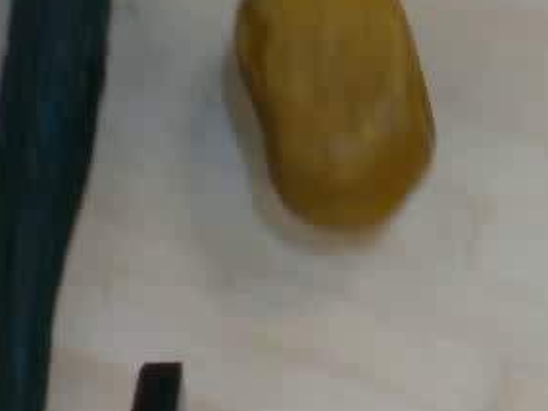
Estimate the distance that separates point (389, 2) and the potato at pixel (335, 89). Roughly is fine.
Answer:
About 3 cm apart.
How far from the camera would you say point (402, 139) is? Roughly is fine.
Answer:
I'd say 36 cm.
What's the camera depth reading for point (289, 206)? Roughly is fine.
Answer:
Point (289, 206) sits about 38 cm away.
